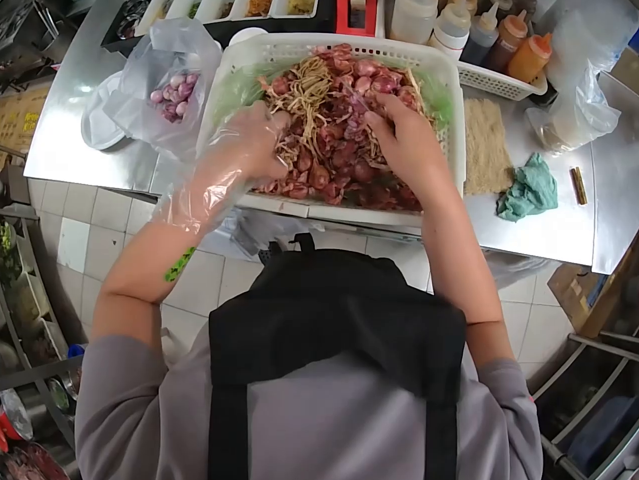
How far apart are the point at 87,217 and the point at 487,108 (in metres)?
1.876

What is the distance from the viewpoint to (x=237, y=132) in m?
0.327

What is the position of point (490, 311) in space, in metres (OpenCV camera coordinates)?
(0.210, 0.088, 0.327)

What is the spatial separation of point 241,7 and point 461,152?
1.478 feet

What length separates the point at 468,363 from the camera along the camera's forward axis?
24.9 cm

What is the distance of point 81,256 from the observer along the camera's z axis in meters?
1.370

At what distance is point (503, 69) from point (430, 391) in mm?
499

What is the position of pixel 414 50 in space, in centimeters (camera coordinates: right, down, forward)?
(14.9, -27.7, 37.8)

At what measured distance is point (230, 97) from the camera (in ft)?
1.175

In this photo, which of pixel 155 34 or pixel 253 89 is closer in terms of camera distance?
pixel 155 34

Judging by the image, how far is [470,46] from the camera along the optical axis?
0.379 meters

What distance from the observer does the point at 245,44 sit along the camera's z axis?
382 mm

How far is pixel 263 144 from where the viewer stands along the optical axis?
340 millimetres

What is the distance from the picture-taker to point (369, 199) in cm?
38.9

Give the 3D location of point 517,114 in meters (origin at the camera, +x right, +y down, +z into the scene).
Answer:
(0.381, -0.227, 0.456)

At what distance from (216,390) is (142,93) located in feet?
1.650

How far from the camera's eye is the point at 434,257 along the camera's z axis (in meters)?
0.328

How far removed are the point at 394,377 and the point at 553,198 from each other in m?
0.421

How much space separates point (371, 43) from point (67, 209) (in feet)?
6.234
